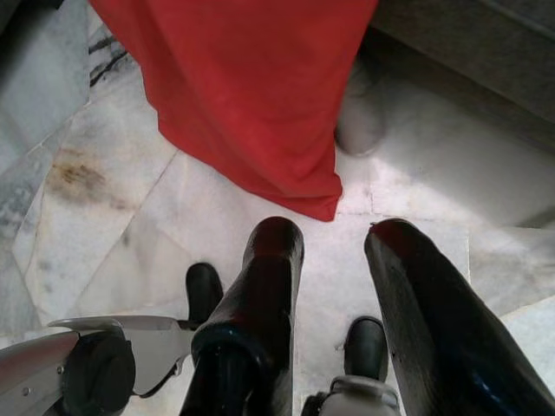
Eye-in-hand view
* **camera proximity the spot at (129, 213) vs the spot at (500, 238):** The spot at (500, 238).
* **camera depth of the spot at (88, 248):** 75.5cm.
* **foreground pick, the spot at (224, 116) vs the spot at (525, 36):** The spot at (525, 36).
* **camera-to-spot at (216, 119) distance:** 37.1cm.
* **viewer distance to the spot at (121, 271):** 73.0cm.
* **range the spot at (88, 248) to the spot at (121, 271):** 10.0cm.
* **the spot at (525, 36) / the spot at (500, 238) distance:** 39.2cm.
